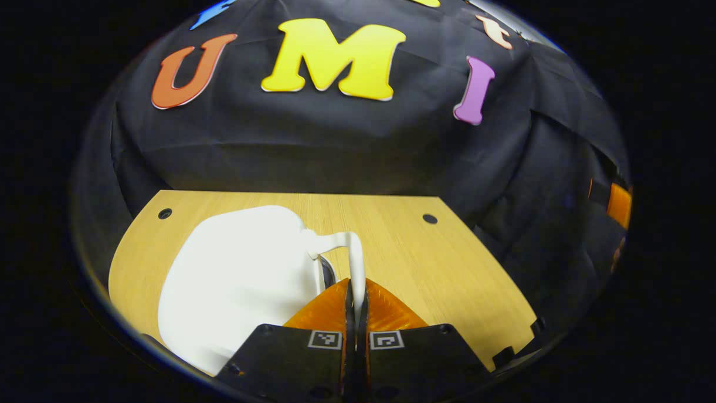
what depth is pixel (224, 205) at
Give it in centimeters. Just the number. 42.7
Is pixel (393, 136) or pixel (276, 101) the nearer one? pixel (276, 101)
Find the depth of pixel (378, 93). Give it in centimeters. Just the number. 39.1
